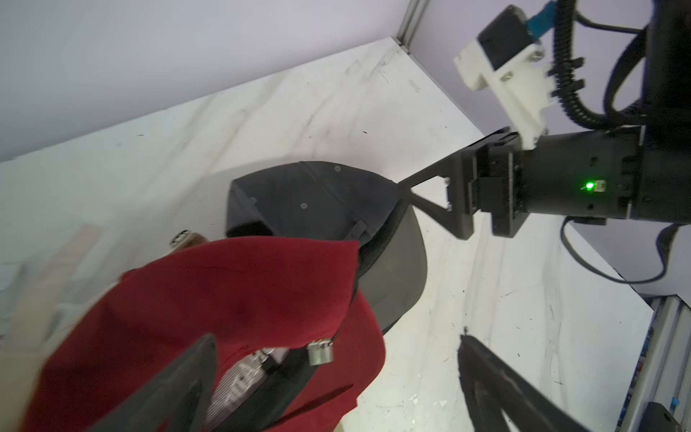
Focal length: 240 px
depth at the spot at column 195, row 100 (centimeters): 38
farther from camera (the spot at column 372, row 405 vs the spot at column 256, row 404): spot at column 372, row 405
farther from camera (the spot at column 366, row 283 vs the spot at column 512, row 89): spot at column 366, row 283
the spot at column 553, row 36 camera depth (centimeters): 15
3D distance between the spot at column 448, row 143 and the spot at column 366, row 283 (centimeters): 33
